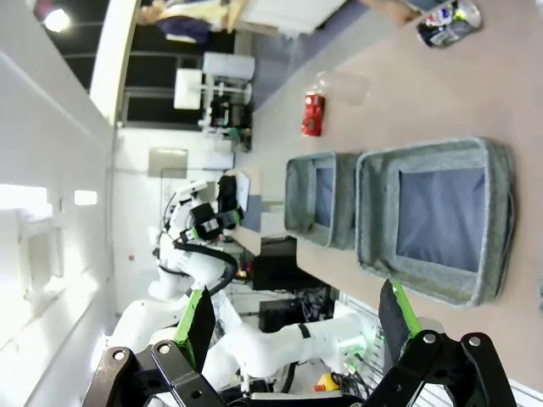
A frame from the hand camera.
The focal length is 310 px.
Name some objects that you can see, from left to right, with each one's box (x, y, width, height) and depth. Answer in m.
- gray fabric basket: [284, 152, 76, 97]; 0.882 m
- clear plastic cup: [313, 71, 56, 35]; 0.673 m
- gray fabric basket: [355, 138, 159, 169]; 0.470 m
- black soda can: [417, 0, 65, 47]; 0.357 m

